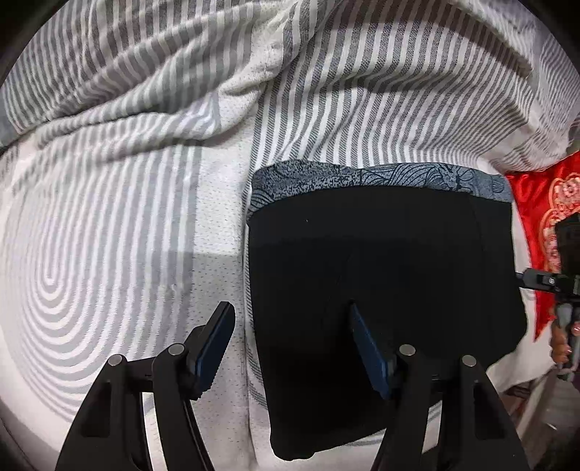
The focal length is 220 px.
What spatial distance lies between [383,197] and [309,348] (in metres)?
0.100

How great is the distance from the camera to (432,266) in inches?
4.77

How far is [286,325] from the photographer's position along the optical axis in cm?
11.7

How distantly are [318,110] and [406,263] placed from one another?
169 mm

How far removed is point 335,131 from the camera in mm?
196

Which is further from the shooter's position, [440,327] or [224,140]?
[224,140]

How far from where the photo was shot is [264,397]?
15.8 centimetres

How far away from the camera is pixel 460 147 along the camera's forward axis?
0.242m

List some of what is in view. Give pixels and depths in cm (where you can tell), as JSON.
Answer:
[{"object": "red embroidered cushion", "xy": [543, 225]}, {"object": "black pants", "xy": [384, 279], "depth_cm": 11.8}, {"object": "bed sheet", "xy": [108, 254], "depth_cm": 13.7}, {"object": "blue-grey patterned waistband", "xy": [377, 178], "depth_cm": 12.9}, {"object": "rumpled striped blanket", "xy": [253, 73], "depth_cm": 14.6}]

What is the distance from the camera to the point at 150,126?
0.506ft

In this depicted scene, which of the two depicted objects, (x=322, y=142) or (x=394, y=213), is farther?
(x=322, y=142)

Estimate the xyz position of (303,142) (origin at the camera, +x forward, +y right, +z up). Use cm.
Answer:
(19.0, 0.9, 9.9)

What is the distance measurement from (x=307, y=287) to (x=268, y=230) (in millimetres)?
41

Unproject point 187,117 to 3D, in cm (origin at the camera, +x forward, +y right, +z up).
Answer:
(16.5, -10.0, 12.4)

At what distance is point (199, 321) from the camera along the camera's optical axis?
0.514 ft

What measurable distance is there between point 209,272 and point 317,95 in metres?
0.196

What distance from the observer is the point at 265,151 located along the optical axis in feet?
0.667

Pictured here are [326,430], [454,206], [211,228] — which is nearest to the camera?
[326,430]
